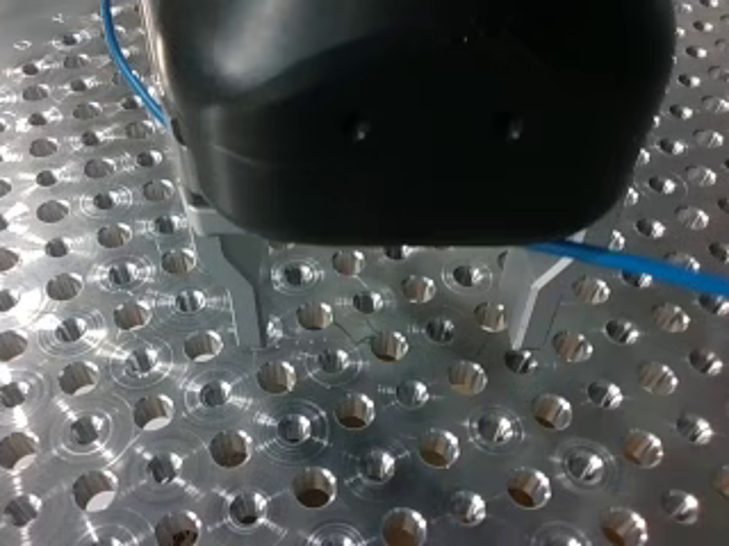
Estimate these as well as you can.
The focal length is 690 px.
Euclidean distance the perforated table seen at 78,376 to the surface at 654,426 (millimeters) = 132
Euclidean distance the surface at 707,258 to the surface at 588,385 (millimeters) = 59
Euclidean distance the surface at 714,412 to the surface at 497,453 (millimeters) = 53
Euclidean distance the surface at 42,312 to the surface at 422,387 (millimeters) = 95
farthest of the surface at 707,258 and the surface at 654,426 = surface at 707,258
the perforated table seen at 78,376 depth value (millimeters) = 159
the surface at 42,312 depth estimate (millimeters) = 168
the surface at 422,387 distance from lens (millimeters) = 161
